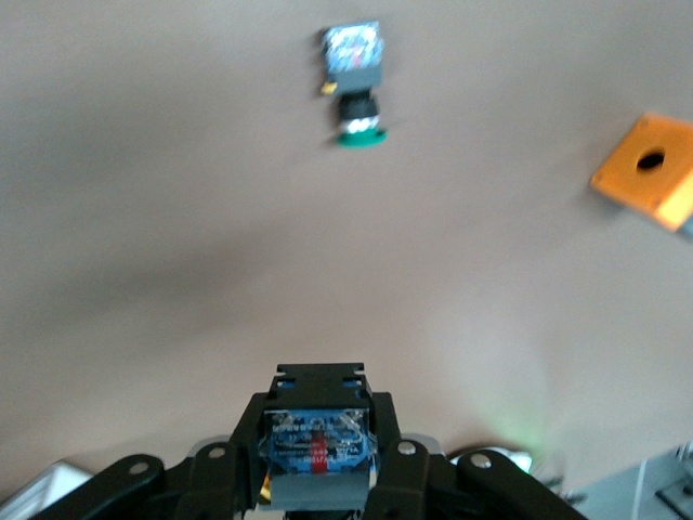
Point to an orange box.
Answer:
(650, 167)

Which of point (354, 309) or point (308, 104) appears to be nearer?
point (308, 104)

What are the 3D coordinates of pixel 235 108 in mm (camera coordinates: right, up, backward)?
(-79, 107, -292)

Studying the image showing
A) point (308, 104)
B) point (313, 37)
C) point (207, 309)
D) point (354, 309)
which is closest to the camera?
point (313, 37)

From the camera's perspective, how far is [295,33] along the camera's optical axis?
0.276 meters

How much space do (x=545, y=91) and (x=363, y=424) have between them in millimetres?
319

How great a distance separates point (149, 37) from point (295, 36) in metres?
0.091

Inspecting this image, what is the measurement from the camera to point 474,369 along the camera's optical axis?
495 mm

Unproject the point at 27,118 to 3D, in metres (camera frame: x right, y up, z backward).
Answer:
(-0.207, 0.092, -0.267)

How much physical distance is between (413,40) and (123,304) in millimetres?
308

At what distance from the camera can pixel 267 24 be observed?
270 millimetres

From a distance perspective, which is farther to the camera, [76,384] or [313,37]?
[76,384]

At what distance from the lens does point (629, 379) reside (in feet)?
1.913

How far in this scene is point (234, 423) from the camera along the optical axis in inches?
17.64

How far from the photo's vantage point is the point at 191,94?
281mm

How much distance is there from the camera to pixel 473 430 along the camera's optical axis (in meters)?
0.558

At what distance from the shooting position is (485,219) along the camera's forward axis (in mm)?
388

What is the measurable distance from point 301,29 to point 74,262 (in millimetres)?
242
